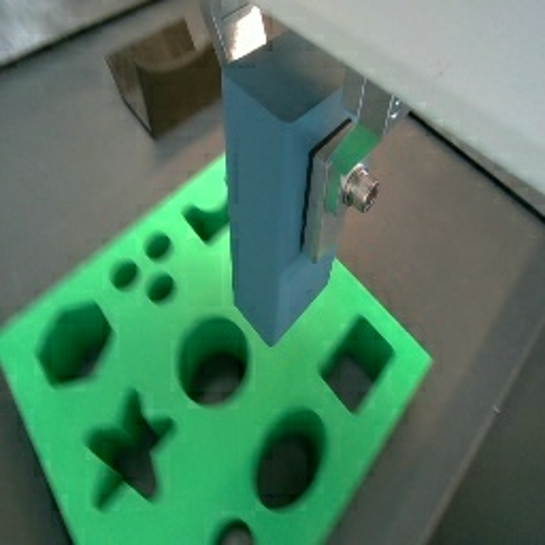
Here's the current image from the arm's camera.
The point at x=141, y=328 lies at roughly 0.247 m from the camera.
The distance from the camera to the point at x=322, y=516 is 0.199 m.
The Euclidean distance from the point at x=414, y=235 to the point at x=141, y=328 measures 0.284 m.
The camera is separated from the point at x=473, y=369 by 0.296 m.
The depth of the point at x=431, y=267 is 0.342 m.
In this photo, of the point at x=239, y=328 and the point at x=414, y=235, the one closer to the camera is the point at x=239, y=328.
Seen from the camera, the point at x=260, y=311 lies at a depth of 0.168 m.
